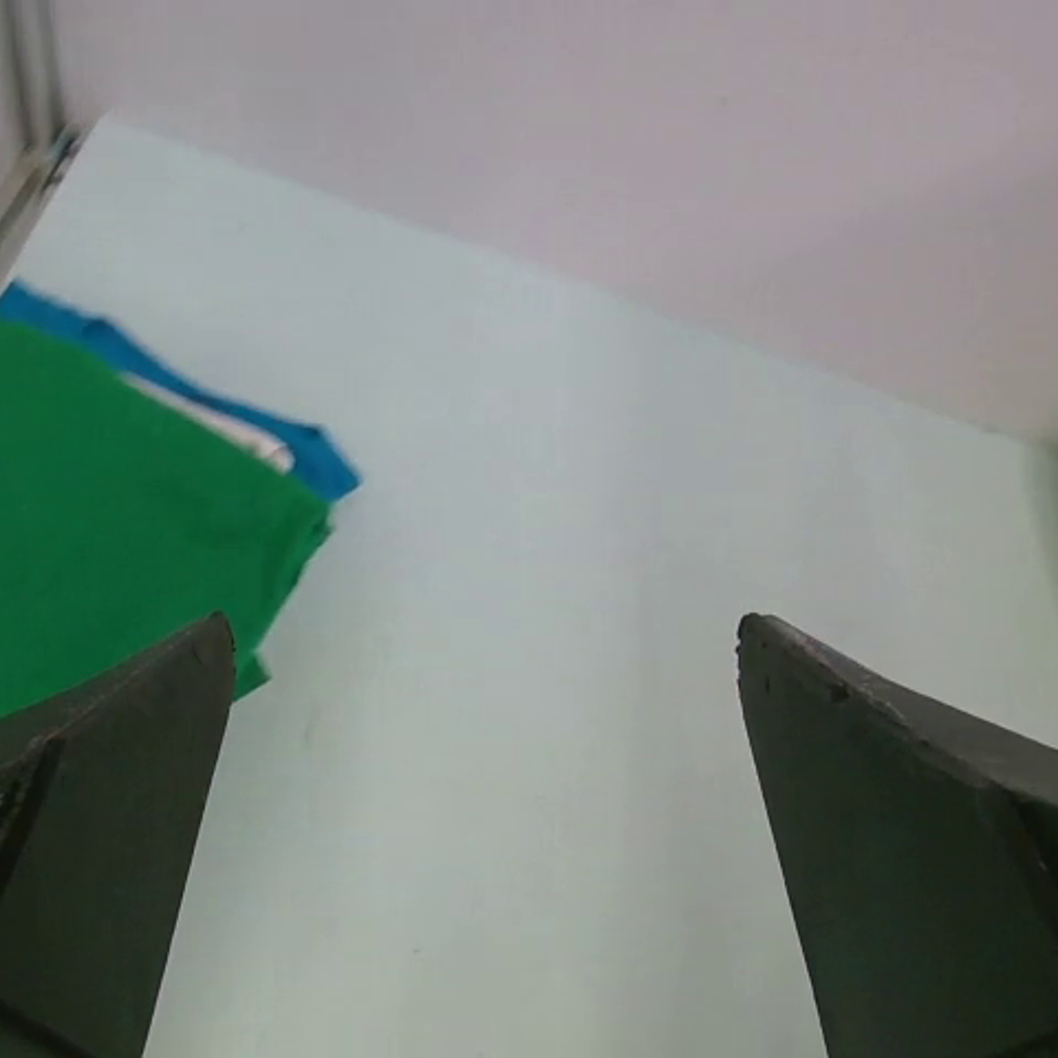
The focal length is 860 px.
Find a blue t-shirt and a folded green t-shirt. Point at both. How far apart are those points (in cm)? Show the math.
Blue t-shirt: pixel (166, 375), depth ~ 51.2 cm
Folded green t-shirt: pixel (3, 554), depth ~ 38.6 cm
Difference across the image ~ 10.7 cm
Depth difference = 51.2 - 38.6 = 12.6 cm
Distance = sqrt(difference across the image**2 + depth difference**2) = sqrt(10.7**2 + 12.6**2) = 16.5 cm
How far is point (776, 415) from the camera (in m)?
0.676
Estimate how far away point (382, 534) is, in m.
0.521
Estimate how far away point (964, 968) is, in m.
0.079
